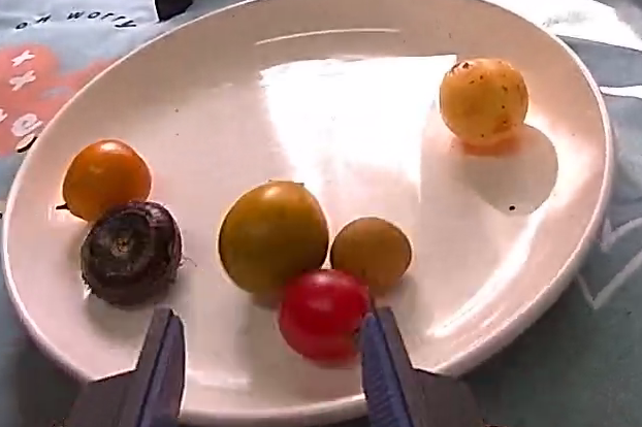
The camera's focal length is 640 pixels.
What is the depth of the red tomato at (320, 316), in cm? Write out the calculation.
True span ≈ 2.9 cm
Endpoints: (308, 358), (334, 270)
Span in the image = √((334 - 308)² + (358 - 270)²) = 92 px
Depth = focal length × true span / span in the image = 640 × 2.9 / 92 = 20.2 cm
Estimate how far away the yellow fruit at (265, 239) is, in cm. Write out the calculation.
True span ≈ 3.8 cm
Endpoints: (222, 263), (320, 209)
Span in the image = √((320 - 222)² + (263 - 209)²) = 112 px
Depth = focal length × true span / span in the image = 640 × 3.8 / 112 = 21.7 cm
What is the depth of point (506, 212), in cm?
23.1
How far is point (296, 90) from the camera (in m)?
0.325
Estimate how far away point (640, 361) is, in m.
0.175
